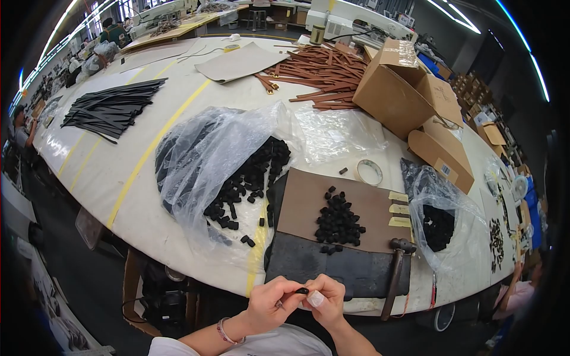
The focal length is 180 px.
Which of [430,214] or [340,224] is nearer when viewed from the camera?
[340,224]

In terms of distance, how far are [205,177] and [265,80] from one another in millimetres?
520

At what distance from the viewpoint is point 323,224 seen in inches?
14.13

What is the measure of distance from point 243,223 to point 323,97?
1.688 feet

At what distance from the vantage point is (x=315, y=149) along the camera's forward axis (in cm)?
46.7

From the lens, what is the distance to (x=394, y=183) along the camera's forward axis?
466 mm

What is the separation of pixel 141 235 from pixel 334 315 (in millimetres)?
416

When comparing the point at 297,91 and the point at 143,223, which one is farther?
the point at 297,91

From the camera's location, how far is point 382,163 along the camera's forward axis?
47.7 centimetres

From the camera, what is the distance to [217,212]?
14.48 inches

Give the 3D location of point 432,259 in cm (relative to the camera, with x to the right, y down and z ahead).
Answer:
(41.6, 22.4, 33.4)

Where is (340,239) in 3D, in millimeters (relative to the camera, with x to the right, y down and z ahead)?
(120, 123, 343)

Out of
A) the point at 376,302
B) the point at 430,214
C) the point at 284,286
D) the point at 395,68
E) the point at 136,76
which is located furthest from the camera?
the point at 136,76

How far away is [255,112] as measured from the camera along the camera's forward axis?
1.199ft

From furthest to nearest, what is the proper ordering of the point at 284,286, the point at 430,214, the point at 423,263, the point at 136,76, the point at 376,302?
1. the point at 136,76
2. the point at 430,214
3. the point at 423,263
4. the point at 376,302
5. the point at 284,286

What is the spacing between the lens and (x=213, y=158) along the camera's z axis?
30.2 centimetres

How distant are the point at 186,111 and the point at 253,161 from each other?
1.063ft

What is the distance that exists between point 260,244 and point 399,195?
377mm

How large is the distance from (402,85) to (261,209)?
556 mm

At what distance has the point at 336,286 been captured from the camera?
218 millimetres

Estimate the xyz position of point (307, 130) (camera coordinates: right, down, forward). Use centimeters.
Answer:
(7.8, -13.8, 51.4)

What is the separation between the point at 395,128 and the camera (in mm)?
553

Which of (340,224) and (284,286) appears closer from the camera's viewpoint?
(284,286)
